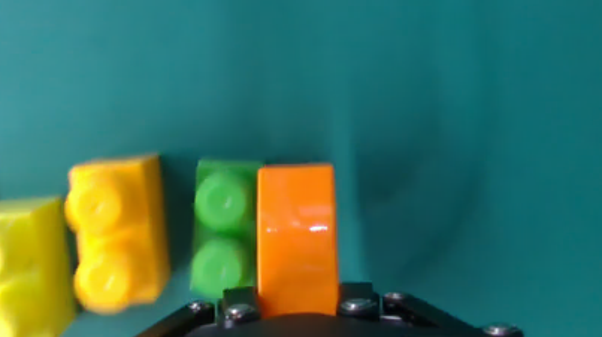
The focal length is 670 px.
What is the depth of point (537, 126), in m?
0.336
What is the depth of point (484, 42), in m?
0.332
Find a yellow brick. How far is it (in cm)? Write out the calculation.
Location: (115, 196)
Opposite edges: (109, 160), (125, 308)
Size in the image = sqrt((125 - 109)^2 + (308 - 160)^2) = 149 px
Physical size: about 6.3 cm
Distance from the camera = focal length * physical size / size in the image = 670 * 6.3 / 149 = 28.3 cm
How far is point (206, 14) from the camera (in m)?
0.328
